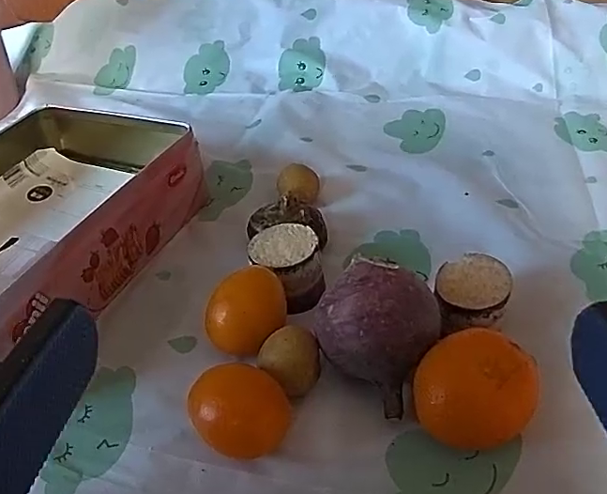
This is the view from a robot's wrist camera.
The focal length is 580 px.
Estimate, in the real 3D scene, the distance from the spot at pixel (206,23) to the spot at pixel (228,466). ~43.8 centimetres.
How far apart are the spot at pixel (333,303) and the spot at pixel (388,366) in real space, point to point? ~3.2 centimetres.
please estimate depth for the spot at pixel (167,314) ~28.1 centimetres.
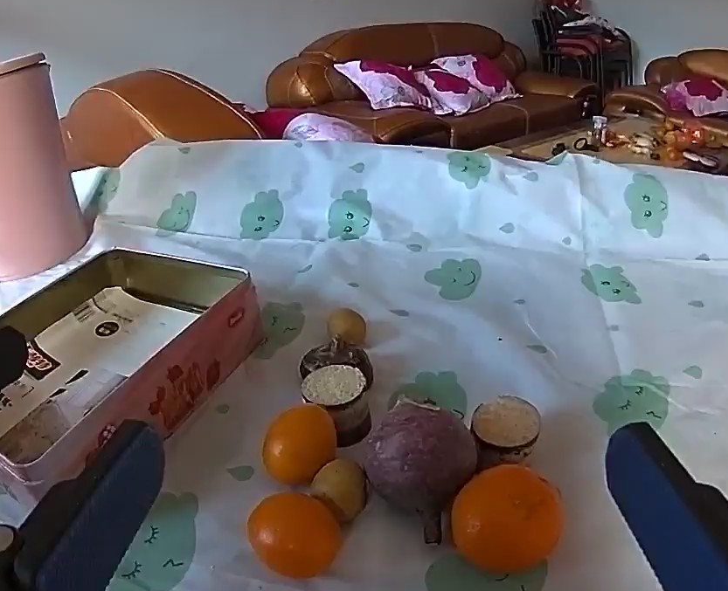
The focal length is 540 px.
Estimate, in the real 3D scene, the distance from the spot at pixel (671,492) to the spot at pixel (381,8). ~352.7 centimetres.
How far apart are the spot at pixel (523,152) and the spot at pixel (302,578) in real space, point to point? ~190.8 centimetres.
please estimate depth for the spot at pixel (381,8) ~307.1 centimetres.
